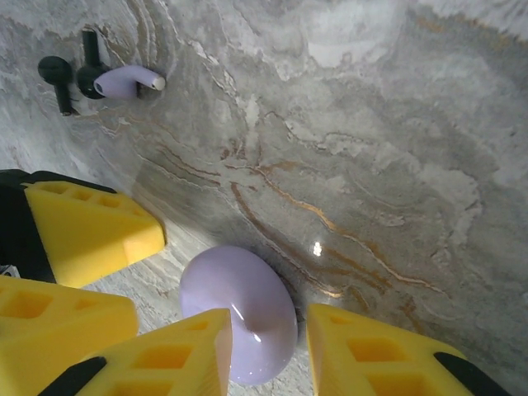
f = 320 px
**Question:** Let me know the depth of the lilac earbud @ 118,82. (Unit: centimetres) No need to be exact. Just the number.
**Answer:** 13

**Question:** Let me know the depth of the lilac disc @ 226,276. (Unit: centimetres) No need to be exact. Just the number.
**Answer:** 10

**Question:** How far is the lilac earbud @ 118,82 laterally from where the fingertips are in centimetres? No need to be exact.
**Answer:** left: 6

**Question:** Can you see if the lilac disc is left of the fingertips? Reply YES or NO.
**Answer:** YES

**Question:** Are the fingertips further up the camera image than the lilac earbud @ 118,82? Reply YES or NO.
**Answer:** NO

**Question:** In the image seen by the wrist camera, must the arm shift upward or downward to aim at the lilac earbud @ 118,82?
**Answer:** up

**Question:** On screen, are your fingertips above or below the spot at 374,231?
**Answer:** below

